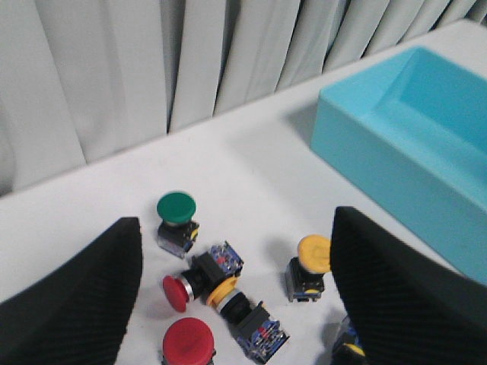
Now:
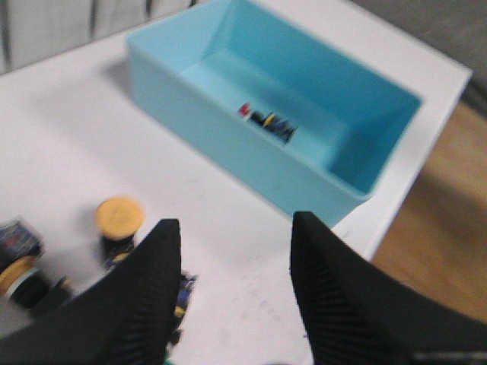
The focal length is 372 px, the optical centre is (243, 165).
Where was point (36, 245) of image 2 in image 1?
[240, 266]
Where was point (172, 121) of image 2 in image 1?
[349, 167]
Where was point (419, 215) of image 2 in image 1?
out of view
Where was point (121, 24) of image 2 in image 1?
[301, 76]
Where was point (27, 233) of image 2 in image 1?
[233, 255]
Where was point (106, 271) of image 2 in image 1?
[291, 301]
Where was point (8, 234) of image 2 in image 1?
[220, 253]
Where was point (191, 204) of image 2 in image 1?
hidden
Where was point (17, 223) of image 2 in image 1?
[226, 245]
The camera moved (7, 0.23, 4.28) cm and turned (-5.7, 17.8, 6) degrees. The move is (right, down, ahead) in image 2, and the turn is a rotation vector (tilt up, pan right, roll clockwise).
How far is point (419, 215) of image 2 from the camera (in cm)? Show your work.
In image 1: out of view, so can't triangulate
Depth by eye ~ 162.7 cm
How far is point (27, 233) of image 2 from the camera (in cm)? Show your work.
In image 1: (233, 255)
Lens distortion: small
With the camera's turn undone = (233, 255) rotated by (5.7, -17.8, -6) degrees = (122, 227)
Disparity in x = 122 - 27 = 95 px
Pixels from centre = 122 - 243 = -121 px
Depth = (focal length * move right - pixels from centre * move ahead) / disparity = (372 * 7 - (-121) * 4.28) / 95 = (2604 - (-517.88)) / 95 = 3121.88 / 95 = 32.9 cm
